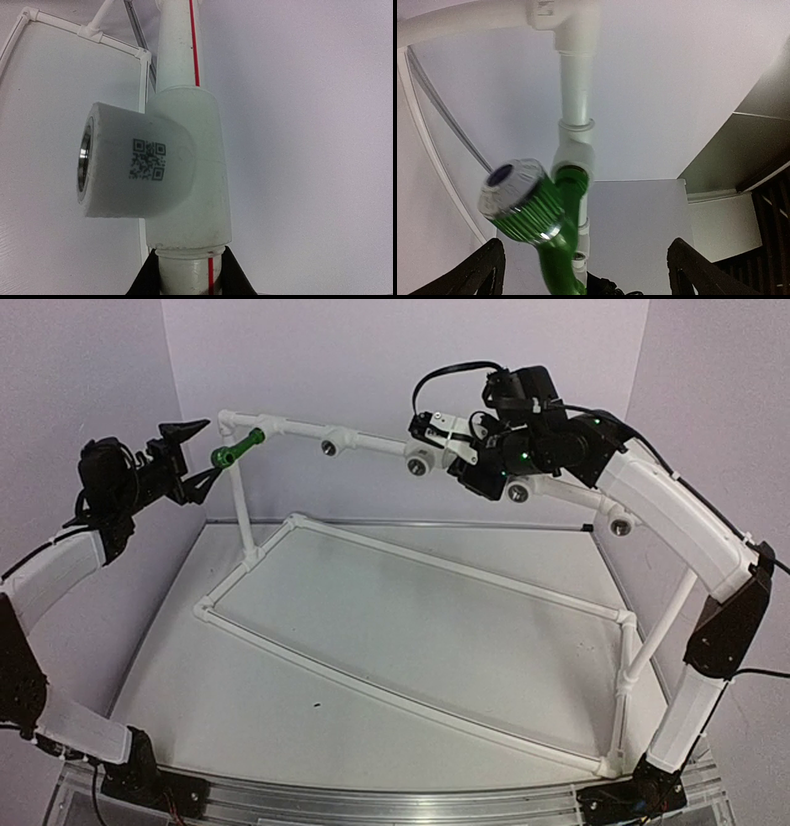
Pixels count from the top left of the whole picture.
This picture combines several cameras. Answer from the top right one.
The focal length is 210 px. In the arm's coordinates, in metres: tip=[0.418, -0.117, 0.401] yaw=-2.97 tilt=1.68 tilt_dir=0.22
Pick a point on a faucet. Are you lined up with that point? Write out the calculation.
Faucet: pixel (529, 209)
Going straight down, the gripper lands at: (540, 251)
Error right in the image: about -0.004 m
Error up in the image: about -0.025 m (measured in the arm's xy plane; from this camera angle, the point appears above the landing spot)
Image right, in the arm's axes = (cos(yaw), sin(yaw)) = (cos(-2.97), sin(-2.97)) = (-0.985, -0.171)
Image up, in the arm's axes = (-sin(yaw), cos(yaw)) = (0.171, -0.985)
Move = error right * image right + error up * image up = -0.004 * (-0.985, -0.171) + (-0.025) * (0.171, -0.985) = (0.000, 0.025) m
Target = tip + move = (0.418, -0.117) + (0.000, 0.025) = (0.418, -0.092) m
Length of the move = sqrt(0.000^2 + 0.025^2) = 0.025 m
Lined up (within 0.02 m)? 0.025 >= 0.02, so no
